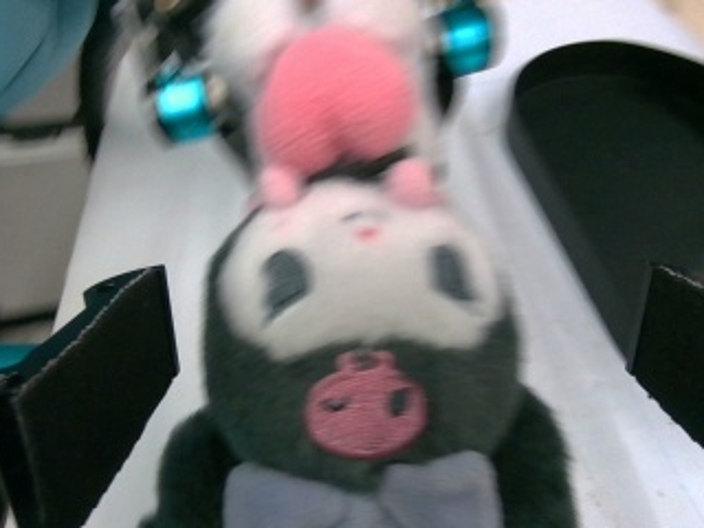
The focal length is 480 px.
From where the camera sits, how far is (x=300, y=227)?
0.07 m

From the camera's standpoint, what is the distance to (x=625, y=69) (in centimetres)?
36.7

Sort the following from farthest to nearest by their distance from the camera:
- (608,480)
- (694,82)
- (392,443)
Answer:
(694,82)
(608,480)
(392,443)

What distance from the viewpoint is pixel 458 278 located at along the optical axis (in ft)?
0.24

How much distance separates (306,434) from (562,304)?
23.3cm

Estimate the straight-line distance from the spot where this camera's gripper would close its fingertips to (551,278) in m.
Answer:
0.19

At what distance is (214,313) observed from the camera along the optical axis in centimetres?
7.6

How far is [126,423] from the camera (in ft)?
0.28

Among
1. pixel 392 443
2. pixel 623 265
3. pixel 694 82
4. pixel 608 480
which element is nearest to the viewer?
pixel 392 443

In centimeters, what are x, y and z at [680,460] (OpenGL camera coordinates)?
(14.7, -8.8, -21.3)

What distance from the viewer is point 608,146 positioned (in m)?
0.34

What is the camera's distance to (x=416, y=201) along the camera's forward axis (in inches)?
3.01

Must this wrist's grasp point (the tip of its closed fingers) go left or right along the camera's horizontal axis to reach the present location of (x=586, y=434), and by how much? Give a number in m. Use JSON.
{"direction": "right", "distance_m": 0.101}

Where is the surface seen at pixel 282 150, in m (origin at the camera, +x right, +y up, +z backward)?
(-0.011, 0.018, -0.078)

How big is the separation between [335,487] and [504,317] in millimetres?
35

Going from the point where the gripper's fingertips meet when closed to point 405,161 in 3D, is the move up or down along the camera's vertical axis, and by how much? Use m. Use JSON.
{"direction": "up", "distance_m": 0.023}

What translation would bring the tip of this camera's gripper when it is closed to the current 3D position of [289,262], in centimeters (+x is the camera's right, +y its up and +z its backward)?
(-1.8, 0.6, 3.9)

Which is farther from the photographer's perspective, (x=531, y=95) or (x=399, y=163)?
(x=531, y=95)

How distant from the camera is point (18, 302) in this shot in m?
1.08

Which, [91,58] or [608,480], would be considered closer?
[608,480]

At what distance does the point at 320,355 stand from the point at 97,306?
0.135 feet

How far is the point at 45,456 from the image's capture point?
64 millimetres

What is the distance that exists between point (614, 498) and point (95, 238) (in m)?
0.33

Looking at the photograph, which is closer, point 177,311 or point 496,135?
point 177,311

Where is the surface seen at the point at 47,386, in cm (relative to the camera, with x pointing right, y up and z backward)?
(-4.2, -1.7, -6.5)

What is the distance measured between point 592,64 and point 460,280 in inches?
14.88

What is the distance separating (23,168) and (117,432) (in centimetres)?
157.6
